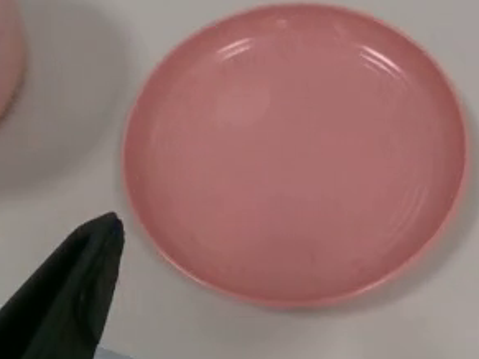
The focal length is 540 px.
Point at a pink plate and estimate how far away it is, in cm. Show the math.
Location: (295, 149)
Edges: (148, 80), (441, 227)
Apparent span = √((441 − 148)² + (227 − 80)²) = 328 px
Physical span ≈ 17.0 cm
Distance = focal length × physical span ÷ apparent span = 540 × 17.0 ÷ 328 = 28.0 cm
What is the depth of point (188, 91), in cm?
29.4
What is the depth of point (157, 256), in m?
0.273
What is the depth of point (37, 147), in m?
0.301
